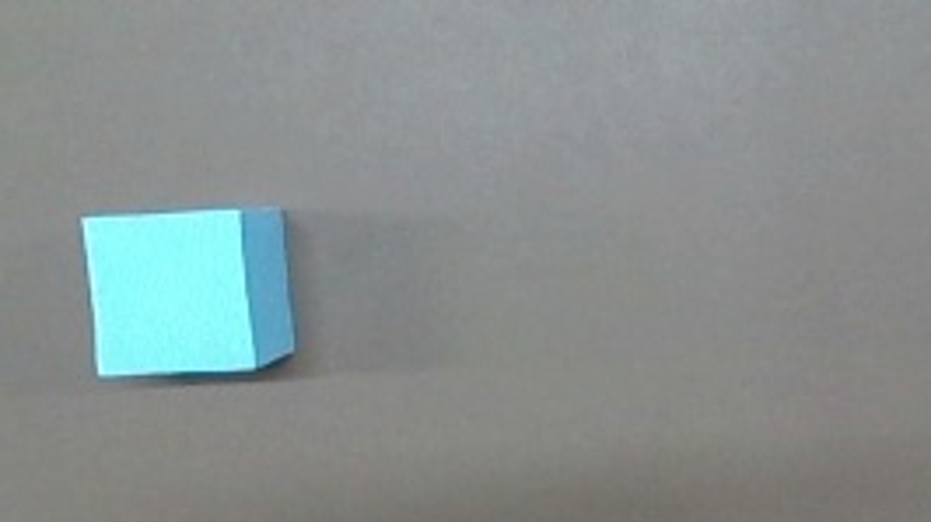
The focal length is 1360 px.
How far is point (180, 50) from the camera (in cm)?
54.3
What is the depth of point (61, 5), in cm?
54.1
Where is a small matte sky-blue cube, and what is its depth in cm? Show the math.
Location: (187, 289)
Opposite edges: (93, 299), (289, 287)
Span in the image = √((289 − 93)² + (299 − 287)²) = 196 px
Real span ≈ 7.4 cm
Depth = focal length × real span ÷ span in the image = 1360 × 7.4 ÷ 196 = 51.3 cm
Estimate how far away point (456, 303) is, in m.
0.556
